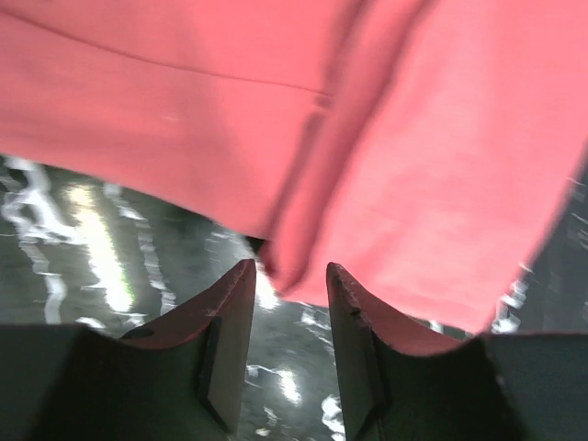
In terms of distance to the camera, between the point at column 551, row 261 and the point at column 118, row 423 the larger belongs to the point at column 551, row 261.
The point at column 61, row 175 appears at a camera distance of 17.7 centimeters.
The point at column 378, row 254 has a depth from the camera of 23.8 centimeters.
